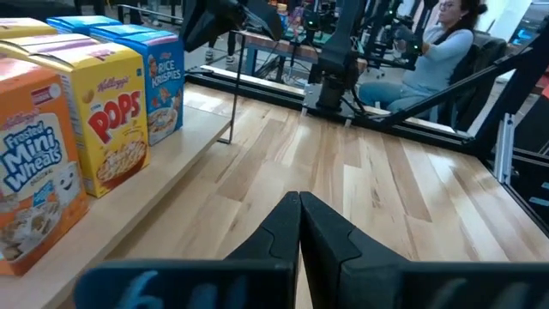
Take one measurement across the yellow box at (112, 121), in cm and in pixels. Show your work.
Real span: about 12.8 cm
Edges: (80, 47), (135, 172)
Span in pixels = sqrt((135 - 80)^2 + (172 - 47)^2) = 137 px
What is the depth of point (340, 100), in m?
0.677
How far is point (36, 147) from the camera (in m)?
0.177
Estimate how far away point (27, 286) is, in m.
0.183
